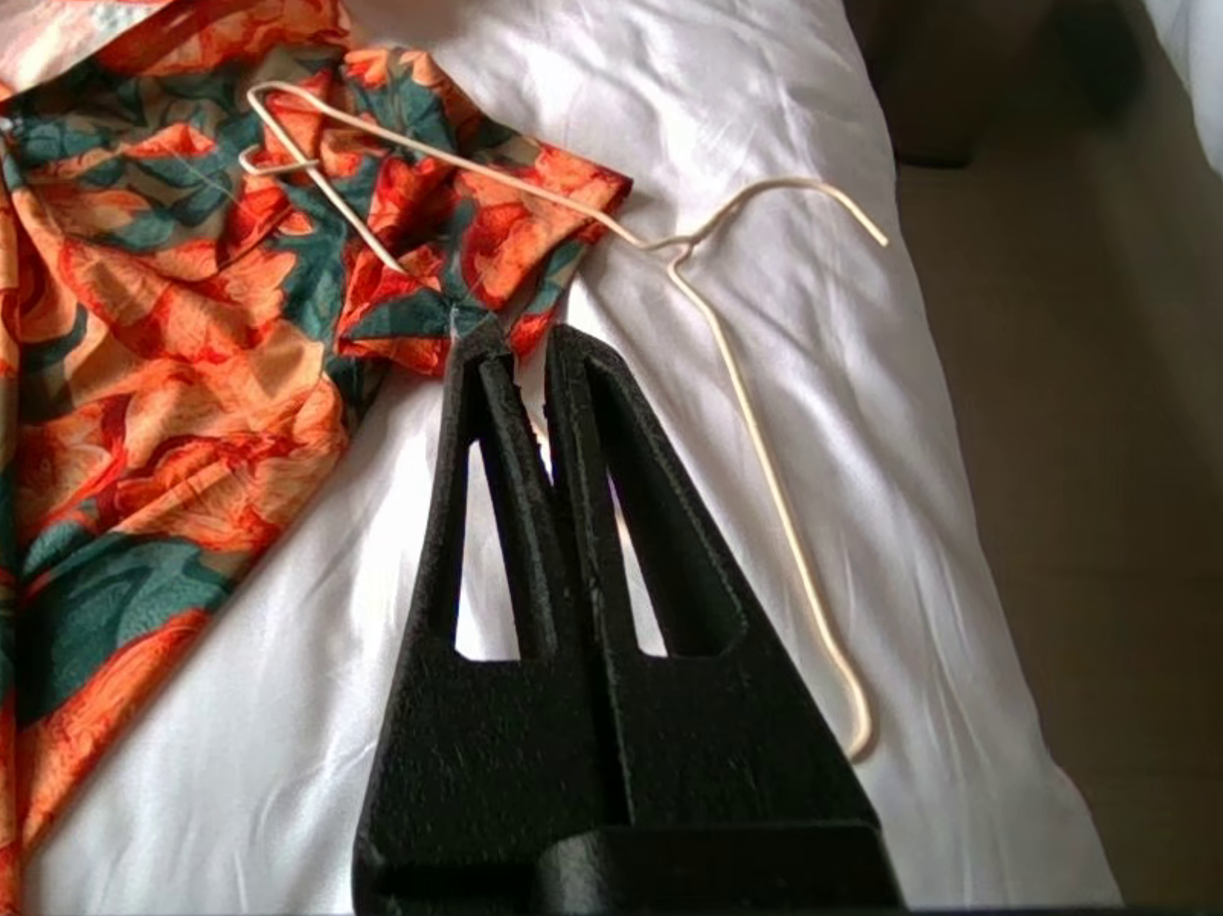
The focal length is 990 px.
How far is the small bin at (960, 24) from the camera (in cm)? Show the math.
Physical span ≈ 17.3 cm
Endpoints: (899, 7), (1028, 43)
Span in pixels = √((1028 - 899)² + (43 - 7)²) = 134 px
Distance from the camera = focal length × physical span / span in pixels = 990 × 17.3 / 134 = 127.8 cm
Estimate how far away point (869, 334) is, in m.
0.455
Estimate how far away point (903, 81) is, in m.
1.339
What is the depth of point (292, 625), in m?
0.350
